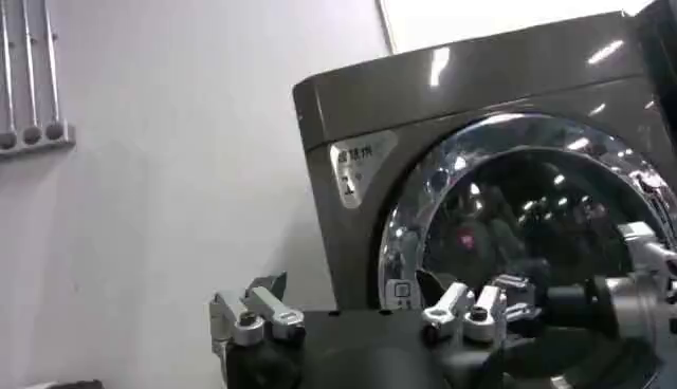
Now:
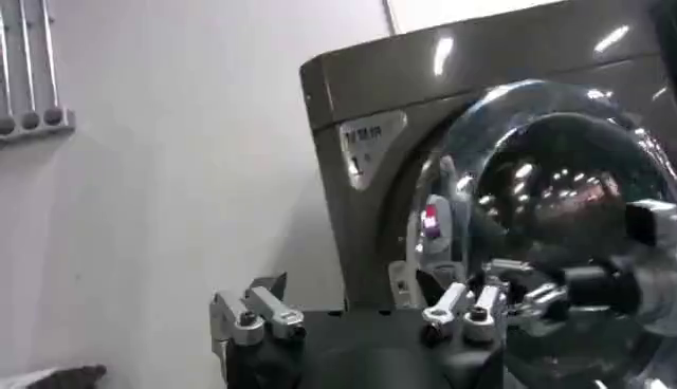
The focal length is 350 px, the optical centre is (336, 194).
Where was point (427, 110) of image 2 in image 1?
[420, 130]
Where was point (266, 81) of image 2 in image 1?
[264, 96]
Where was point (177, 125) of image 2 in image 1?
[176, 139]
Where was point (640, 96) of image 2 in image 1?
[632, 115]
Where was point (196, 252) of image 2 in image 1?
[194, 266]
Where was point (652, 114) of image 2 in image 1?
[644, 133]
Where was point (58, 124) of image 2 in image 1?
[59, 139]
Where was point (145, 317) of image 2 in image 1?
[142, 332]
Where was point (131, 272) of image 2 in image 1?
[129, 286]
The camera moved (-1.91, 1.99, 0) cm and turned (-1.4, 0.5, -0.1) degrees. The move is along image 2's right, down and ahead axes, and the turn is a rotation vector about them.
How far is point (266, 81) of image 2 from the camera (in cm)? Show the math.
In image 1: (264, 96)
Lens distortion: small
Without the rotation = (264, 96) rotated by (1.4, -0.5, 0.1) degrees = (260, 86)
Disparity in x = 260 - 266 = -6 px, too small to triangulate
Depth by eye ≈ 141.5 cm
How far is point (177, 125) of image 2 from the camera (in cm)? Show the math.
In image 1: (176, 139)
Lens distortion: small
Without the rotation = (176, 139) rotated by (1.4, -0.5, 0.1) degrees = (172, 130)
Disparity in x = 172 - 177 = -5 px, too small to triangulate
Depth by eye ≈ 140.9 cm
